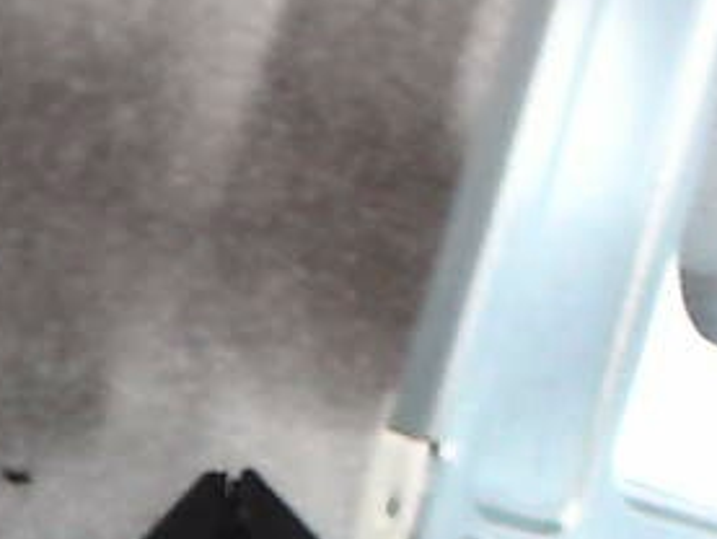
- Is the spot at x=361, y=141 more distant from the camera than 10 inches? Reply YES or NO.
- NO
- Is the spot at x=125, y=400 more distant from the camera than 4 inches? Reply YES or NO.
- YES
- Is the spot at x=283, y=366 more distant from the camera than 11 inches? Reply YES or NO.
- NO
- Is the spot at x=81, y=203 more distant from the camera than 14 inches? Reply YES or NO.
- NO
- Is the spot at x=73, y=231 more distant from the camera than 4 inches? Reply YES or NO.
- YES
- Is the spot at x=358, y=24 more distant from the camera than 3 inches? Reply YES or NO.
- YES
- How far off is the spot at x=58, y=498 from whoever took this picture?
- About 5.6 inches
